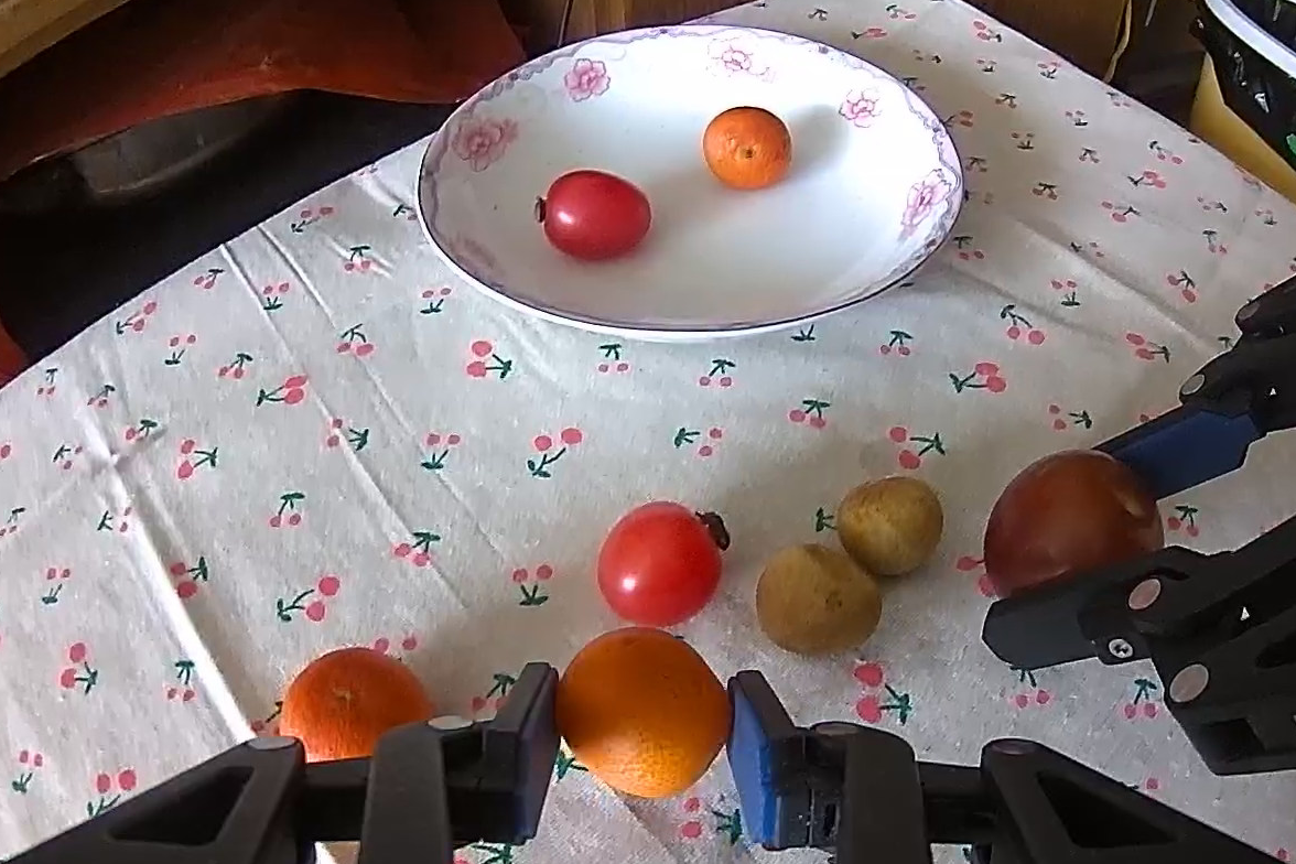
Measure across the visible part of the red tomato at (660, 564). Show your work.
Real size ≈ 2.8 cm
Edge pixels: (602, 548), (717, 581)
Size in the image = √((717 - 602)² + (581 - 548)²) = 120 px
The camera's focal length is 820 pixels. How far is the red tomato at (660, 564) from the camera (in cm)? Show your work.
Distance from the camera = focal length · real size / size in the image = 820 · 2.8 / 120 = 19.1 cm
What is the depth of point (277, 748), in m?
0.091
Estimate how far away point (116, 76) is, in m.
0.306
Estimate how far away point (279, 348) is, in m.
0.258
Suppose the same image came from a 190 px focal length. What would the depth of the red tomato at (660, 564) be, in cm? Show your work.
Distance from the camera = focal length · real size / size in the image = 190 · 2.8 / 120 = 4.4 cm
